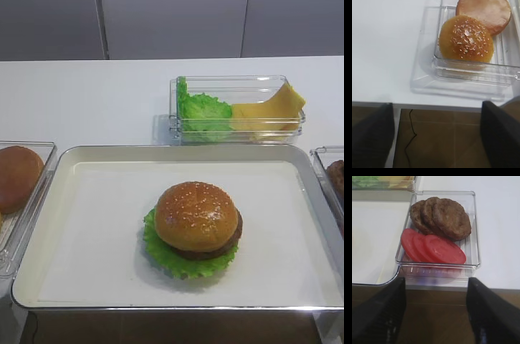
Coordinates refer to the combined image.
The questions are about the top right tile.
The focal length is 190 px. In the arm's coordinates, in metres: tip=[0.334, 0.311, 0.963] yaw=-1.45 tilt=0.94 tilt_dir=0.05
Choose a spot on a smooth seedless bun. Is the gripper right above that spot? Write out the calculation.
Smooth seedless bun: at (485, 10)
Going straight down, the gripper lands at: (425, 162)
Offset right in the image ≈ 0.099 m
Offset up in the image ≈ 0.241 m
Image right, in the arm's axes = (cos(yaw), sin(yaw)) = (cos(-1.45), sin(-1.45)) = (0.121, -0.993)
Image up, in the arm's axes = (-sin(yaw), cos(yaw)) = (0.993, 0.121)
Move = offset right × image right + offset up × image up = 0.099 × (0.121, -0.993) + 0.241 × (0.993, 0.121) = (0.251, -0.069) m
Goal = tip + move = (0.334, 0.311) + (0.251, -0.069) = (0.585, 0.242) m
Length of the move = √(0.251² + (-0.069)²) = 0.260 m
Lined up (within 0.02 m)? 0.260 ≥ 0.02, so no
